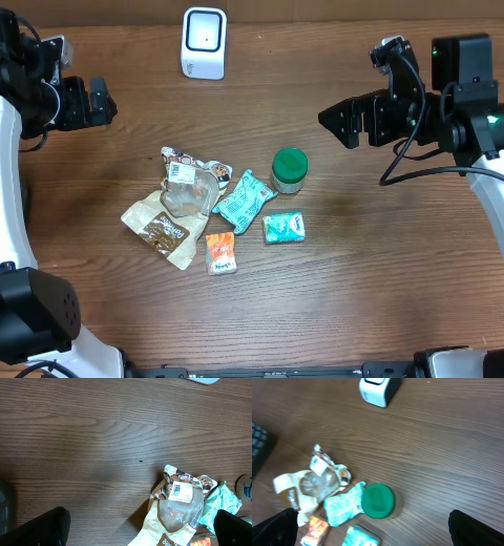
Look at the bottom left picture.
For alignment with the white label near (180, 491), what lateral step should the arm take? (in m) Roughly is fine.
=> Best guess: 0.08 meters right.
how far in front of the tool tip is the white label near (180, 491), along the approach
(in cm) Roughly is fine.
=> That'd be 17 centimeters.
